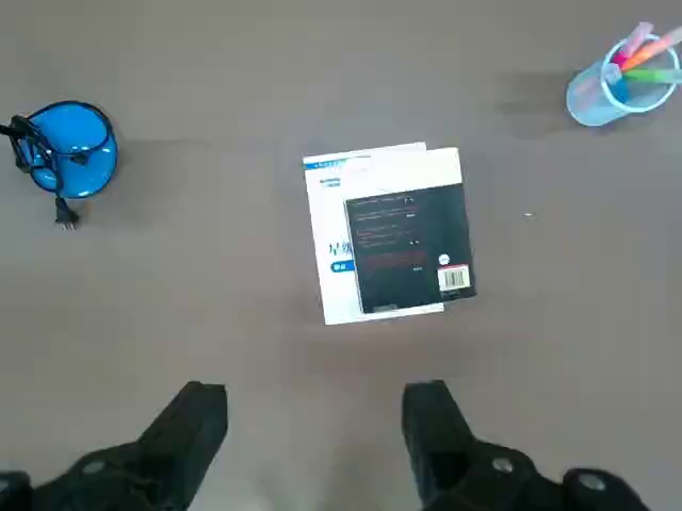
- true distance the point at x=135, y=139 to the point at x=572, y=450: 83 centimetres
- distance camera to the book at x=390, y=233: 56 centimetres
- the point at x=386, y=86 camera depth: 60 centimetres
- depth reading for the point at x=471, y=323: 63 centimetres
